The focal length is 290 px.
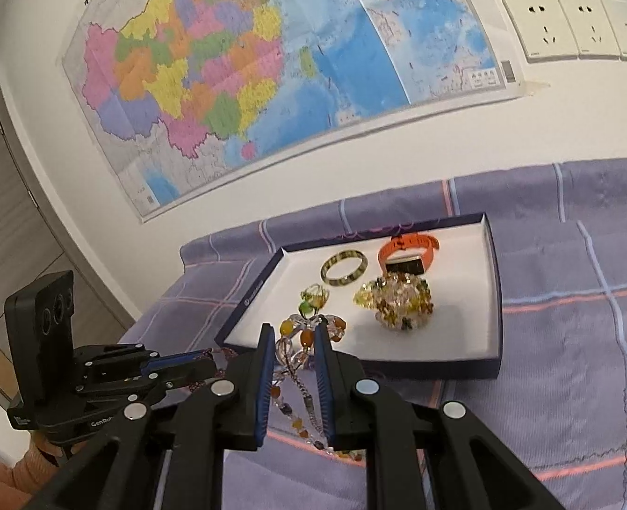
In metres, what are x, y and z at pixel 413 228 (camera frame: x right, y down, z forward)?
(0.122, -0.032, 0.335)

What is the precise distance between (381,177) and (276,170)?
18.1 centimetres

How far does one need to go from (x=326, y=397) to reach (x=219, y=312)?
378mm

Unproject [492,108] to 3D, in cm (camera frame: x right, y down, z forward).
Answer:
(23.2, -18.6, 28.0)

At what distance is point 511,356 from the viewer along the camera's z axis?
18.0 cm

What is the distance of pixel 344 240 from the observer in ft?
1.282

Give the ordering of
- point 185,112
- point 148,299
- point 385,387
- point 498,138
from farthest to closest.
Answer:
point 148,299
point 185,112
point 498,138
point 385,387

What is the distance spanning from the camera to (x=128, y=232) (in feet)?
2.859

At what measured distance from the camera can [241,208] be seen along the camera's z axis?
22.40 inches

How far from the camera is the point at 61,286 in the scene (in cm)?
15.5

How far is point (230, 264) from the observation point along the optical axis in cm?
54.6

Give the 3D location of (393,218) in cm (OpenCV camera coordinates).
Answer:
(11.9, -5.4, 41.3)

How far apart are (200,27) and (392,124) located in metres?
0.351

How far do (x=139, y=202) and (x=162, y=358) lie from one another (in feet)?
2.296

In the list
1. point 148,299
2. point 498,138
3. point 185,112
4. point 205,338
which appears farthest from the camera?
point 148,299

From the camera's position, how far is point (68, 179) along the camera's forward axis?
0.875 meters

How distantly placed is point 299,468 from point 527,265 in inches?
11.22

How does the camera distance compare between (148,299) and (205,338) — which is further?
(148,299)

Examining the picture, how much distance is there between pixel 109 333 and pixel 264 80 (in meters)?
1.501

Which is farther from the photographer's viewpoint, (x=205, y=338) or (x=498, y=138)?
(x=205, y=338)

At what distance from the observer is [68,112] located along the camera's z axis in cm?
60.2

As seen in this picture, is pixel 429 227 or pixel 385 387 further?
pixel 429 227

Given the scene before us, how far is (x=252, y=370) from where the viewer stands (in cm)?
8.8
